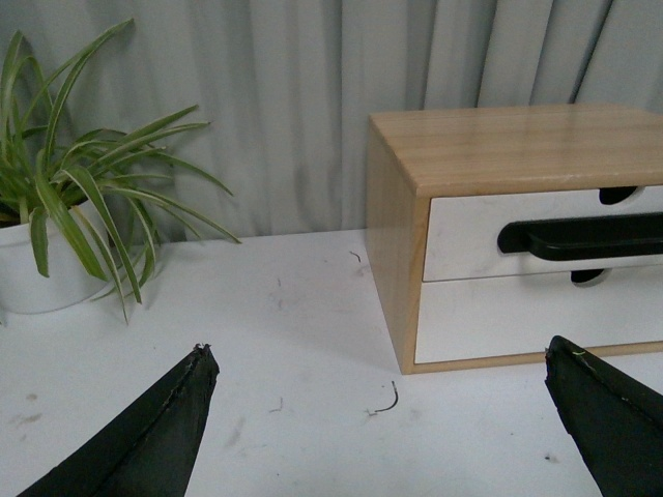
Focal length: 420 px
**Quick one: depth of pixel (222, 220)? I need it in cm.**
65.4 cm

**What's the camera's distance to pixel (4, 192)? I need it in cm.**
48.9 cm

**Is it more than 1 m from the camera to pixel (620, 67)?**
no

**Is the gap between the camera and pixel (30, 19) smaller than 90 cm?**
yes

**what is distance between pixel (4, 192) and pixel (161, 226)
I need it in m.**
0.204 m

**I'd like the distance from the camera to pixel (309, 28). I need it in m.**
0.523 m

